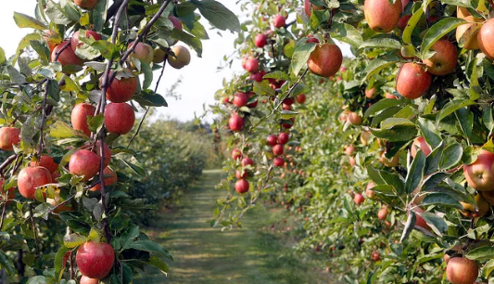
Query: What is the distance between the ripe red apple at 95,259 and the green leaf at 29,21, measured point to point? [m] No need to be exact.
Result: 0.55 m
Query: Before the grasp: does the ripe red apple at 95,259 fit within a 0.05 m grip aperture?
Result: no
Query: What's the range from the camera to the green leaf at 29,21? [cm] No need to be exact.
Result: 122 cm
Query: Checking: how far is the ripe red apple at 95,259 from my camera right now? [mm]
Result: 1016 mm
